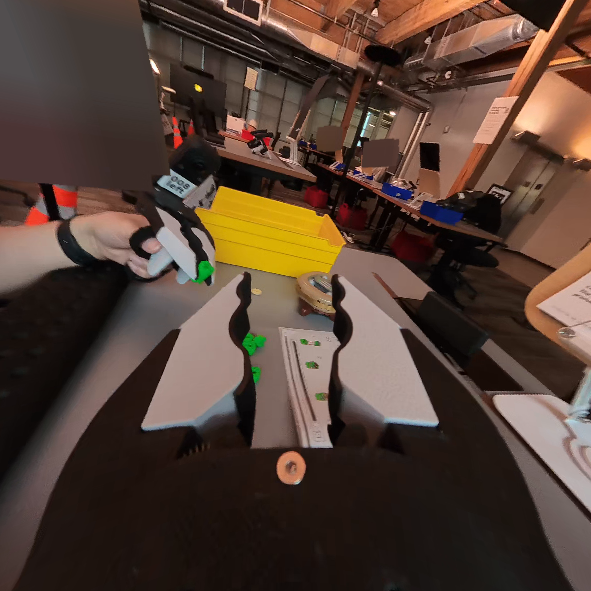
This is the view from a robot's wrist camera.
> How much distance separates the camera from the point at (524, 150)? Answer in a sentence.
The camera sees the point at (524, 150) at a depth of 4.92 meters.
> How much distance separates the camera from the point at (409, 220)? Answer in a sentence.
The z-distance from the camera to the point at (409, 220) is 2.39 meters.
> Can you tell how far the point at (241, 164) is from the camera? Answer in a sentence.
From where the picture was taken, the point at (241, 164) is about 1.55 meters away.
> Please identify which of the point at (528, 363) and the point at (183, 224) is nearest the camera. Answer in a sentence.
Measured from the camera, the closer of the point at (528, 363) and the point at (183, 224) is the point at (183, 224).
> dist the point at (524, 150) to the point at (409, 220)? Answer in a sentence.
In the real scene, the point at (524, 150) and the point at (409, 220) are separated by 4.79 meters, point to point.
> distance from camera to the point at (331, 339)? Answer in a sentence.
The estimated depth of the point at (331, 339) from the camera is 0.39 meters.
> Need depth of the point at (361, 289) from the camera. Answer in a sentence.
From the viewpoint of this photo, the point at (361, 289) is 0.57 meters away.
